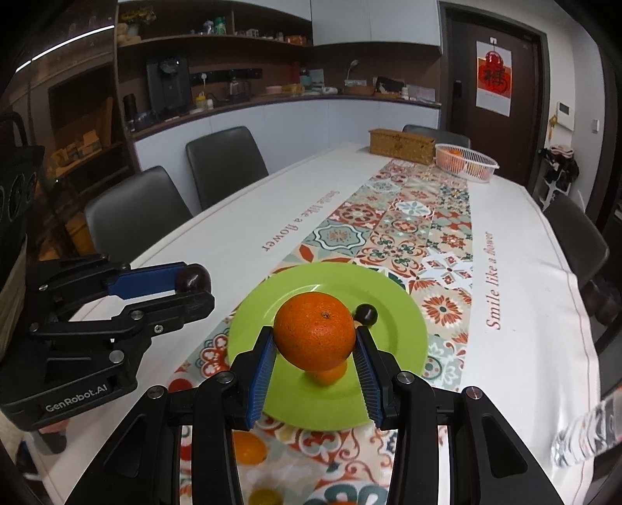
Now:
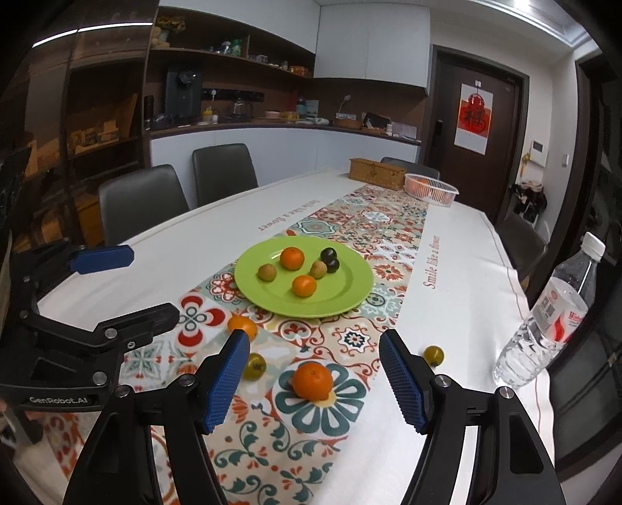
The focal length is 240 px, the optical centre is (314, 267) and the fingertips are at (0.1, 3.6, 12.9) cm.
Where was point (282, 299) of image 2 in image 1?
[296, 388]
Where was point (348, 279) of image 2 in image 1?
[392, 337]
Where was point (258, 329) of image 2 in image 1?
[267, 441]
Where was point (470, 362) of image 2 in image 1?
[533, 434]
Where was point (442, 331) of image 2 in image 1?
[510, 398]
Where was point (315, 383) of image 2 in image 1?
out of view
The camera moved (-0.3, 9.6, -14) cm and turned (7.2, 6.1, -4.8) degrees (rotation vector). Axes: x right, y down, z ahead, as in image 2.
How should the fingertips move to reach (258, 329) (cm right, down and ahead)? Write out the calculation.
Match in image 1: (267, 441)
Lens distortion: too large to triangulate
Depth by eye ≈ 29.0 cm
Right of the camera ≈ -7.1 cm
Down from the camera ≈ 7.8 cm
Offset = (right, down, depth) − fingertips = (-7.1, 7.8, 29.0) − (0.1, 3.6, 12.9) = (-7.2, 4.2, 16.1) cm
Between the fingers? no
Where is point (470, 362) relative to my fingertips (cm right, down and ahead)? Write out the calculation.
Match in image 1: (533, 434)
Lens distortion: too large to triangulate
Depth by eye ≈ 25.8 cm
Right of the camera ≈ 21.2 cm
Down from the camera ≈ 12.9 cm
Offset = (right, down, depth) − fingertips = (21.2, 12.9, 25.8) − (0.1, 3.6, 12.9) = (21.1, 9.3, 12.9) cm
Between the fingers? no
